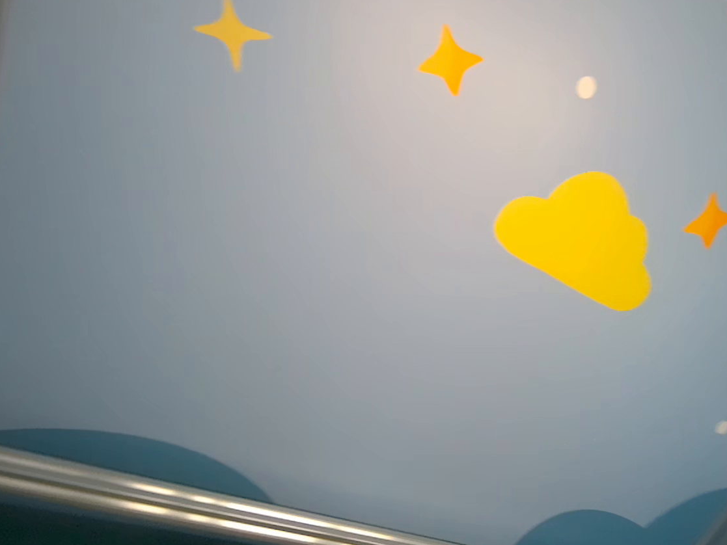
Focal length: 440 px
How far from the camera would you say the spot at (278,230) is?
Roughly 0.480 metres
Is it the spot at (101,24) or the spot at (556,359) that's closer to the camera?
The spot at (101,24)
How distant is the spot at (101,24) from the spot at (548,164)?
Roughly 0.432 metres
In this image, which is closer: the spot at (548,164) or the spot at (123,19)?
The spot at (123,19)
